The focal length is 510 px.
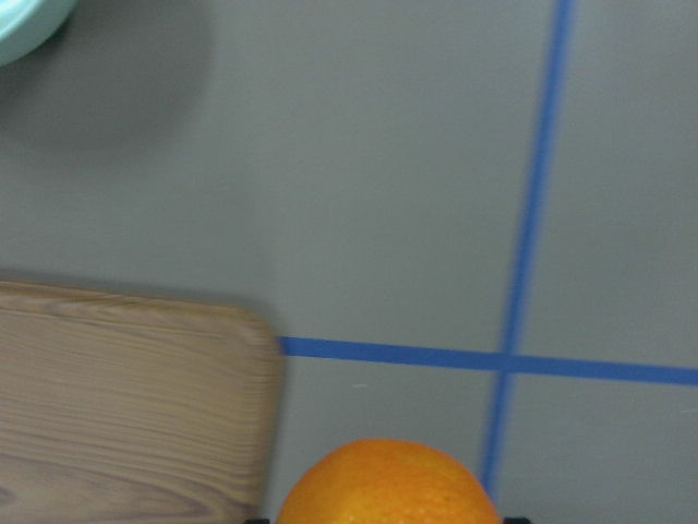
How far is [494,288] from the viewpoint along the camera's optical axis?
272mm

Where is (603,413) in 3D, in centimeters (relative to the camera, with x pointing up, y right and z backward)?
(-8.2, 14.1, -28.1)

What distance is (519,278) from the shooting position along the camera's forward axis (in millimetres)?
273

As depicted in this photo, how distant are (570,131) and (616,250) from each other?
0.069m

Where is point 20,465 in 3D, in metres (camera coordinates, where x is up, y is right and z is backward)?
(-0.100, -0.165, -0.252)

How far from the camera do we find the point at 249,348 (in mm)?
256

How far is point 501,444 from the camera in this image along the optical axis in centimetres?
27.9

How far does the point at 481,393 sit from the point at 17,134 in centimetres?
27.4

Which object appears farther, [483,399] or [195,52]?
[483,399]

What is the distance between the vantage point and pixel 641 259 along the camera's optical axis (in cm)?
27.6

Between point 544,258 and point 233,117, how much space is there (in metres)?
0.179

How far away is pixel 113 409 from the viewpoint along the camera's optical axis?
9.96 inches

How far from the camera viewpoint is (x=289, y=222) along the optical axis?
0.866ft

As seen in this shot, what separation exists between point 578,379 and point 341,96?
0.199 m

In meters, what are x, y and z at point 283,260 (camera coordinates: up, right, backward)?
(0.002, -0.035, -0.265)

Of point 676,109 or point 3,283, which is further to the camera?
point 676,109

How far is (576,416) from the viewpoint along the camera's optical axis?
0.919 feet

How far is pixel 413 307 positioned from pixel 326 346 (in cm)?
5.1

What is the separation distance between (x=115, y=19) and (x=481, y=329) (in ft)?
0.806

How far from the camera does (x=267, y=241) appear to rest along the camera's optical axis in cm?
26.4
